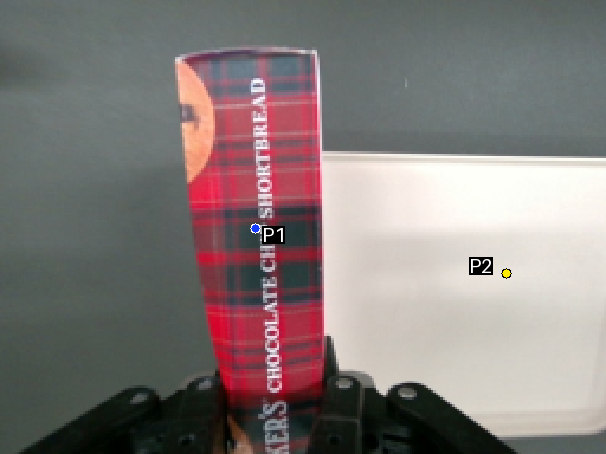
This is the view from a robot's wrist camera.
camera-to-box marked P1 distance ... 9.8 cm
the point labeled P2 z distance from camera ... 34.6 cm
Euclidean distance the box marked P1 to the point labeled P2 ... 32.3 cm
